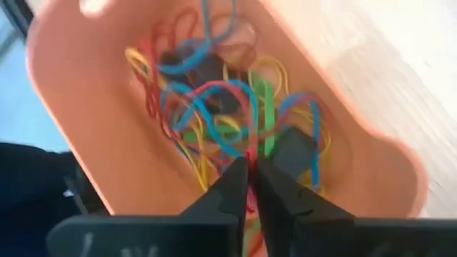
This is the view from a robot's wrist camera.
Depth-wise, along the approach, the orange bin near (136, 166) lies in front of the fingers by 4.7 centimeters.
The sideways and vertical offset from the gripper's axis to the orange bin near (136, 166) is 7.5 centimeters to the left and 2.8 centimeters down.
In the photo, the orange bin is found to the left of the gripper.
